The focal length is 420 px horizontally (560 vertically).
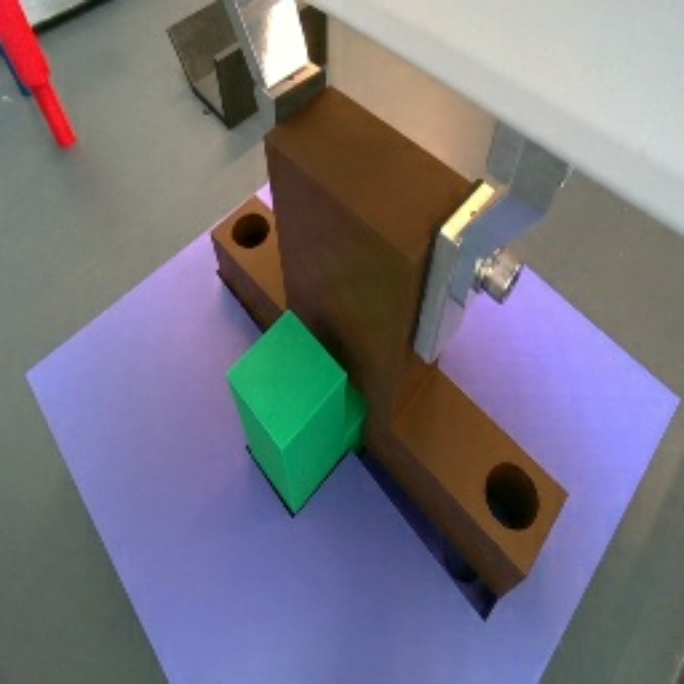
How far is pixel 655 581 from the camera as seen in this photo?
21.8 cm

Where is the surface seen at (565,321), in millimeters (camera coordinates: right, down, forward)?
(122, -9, 220)

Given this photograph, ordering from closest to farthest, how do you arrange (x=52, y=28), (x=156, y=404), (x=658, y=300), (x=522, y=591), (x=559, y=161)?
(x=559, y=161) → (x=522, y=591) → (x=156, y=404) → (x=658, y=300) → (x=52, y=28)

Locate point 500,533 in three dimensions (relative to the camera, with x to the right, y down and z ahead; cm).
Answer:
(6.1, 5.2, 15.2)

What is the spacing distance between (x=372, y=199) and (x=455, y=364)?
0.108 metres

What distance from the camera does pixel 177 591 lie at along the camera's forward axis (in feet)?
0.540

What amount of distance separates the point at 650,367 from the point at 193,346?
284 mm

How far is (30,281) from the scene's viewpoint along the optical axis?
298 millimetres

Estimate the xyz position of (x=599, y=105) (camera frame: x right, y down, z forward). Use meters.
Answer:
(0.037, -0.025, 0.057)

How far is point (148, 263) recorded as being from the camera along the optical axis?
1.000ft

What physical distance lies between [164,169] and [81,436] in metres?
0.212

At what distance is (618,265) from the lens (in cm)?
30.5

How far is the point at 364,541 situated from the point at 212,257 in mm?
142

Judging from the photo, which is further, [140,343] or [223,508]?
[140,343]

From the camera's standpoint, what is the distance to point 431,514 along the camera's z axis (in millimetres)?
181

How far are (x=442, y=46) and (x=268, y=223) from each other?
16.5 cm

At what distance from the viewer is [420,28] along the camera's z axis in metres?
0.071

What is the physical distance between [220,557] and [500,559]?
110 millimetres

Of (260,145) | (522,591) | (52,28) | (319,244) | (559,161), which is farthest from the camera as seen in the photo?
(52,28)

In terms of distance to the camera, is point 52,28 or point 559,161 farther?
point 52,28

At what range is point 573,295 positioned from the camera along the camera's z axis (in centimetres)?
29.5

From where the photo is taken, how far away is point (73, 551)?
8.75 inches

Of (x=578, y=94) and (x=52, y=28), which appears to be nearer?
(x=578, y=94)
